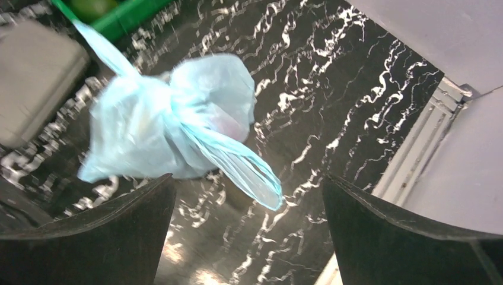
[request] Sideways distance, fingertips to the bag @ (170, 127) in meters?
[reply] Left 0.103 m
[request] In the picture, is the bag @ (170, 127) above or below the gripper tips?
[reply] Above
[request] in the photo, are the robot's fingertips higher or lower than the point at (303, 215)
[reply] Higher
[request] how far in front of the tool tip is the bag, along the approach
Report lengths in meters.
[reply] 0.155 m
